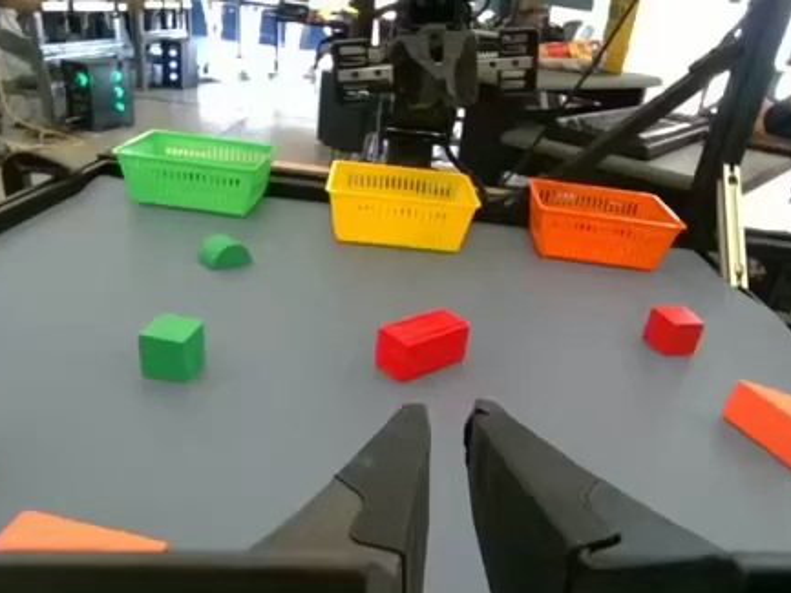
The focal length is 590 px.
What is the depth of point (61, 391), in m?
0.344
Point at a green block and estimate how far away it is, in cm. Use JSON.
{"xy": [174, 334], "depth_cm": 35.6}
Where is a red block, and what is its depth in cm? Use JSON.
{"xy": [421, 343], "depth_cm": 38.5}
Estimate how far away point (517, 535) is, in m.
0.075
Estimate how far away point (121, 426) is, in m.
0.322
